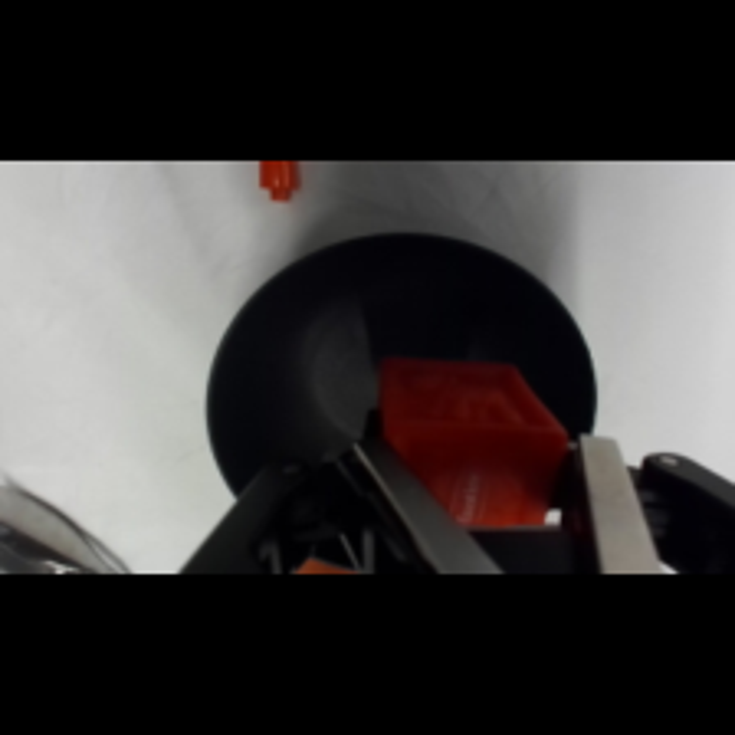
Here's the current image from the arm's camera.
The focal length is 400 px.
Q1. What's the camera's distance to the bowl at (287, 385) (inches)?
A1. 8.8 inches

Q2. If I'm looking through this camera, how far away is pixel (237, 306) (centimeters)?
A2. 22.2 centimeters

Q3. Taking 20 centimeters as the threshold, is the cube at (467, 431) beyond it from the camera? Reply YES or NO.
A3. NO

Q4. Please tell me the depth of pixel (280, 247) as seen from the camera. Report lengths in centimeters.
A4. 21.1 centimeters

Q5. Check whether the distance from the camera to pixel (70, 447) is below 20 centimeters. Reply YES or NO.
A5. NO

